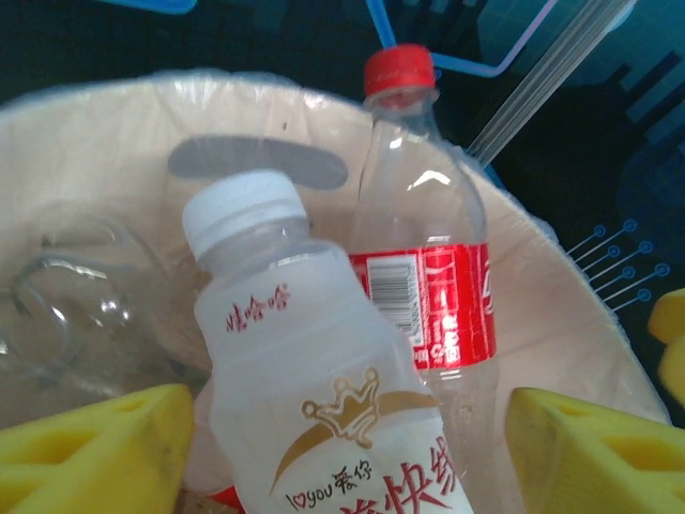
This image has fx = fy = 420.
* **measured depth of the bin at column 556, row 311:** 20 cm
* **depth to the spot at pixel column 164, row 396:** 8 cm
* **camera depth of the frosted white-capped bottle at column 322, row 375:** 11 cm
